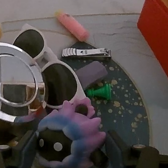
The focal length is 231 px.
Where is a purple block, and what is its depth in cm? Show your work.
Position in the image: (92, 73)
Endpoints: (87, 64), (96, 82)
Apparent span = sqrt((96 - 87)^2 + (82 - 64)^2) = 20 px
True span: about 2.2 cm
Distance from the camera = focal length * true span / apparent span = 231 * 2.2 / 20 = 25.4 cm
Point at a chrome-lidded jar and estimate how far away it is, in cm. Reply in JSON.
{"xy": [7, 82], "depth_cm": 18.4}
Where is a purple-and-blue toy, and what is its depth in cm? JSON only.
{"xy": [70, 140], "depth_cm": 14.0}
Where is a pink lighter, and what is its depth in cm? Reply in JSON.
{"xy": [72, 25], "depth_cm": 28.7}
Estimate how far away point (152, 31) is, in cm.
28.5
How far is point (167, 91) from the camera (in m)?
0.249
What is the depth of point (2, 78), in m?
0.183
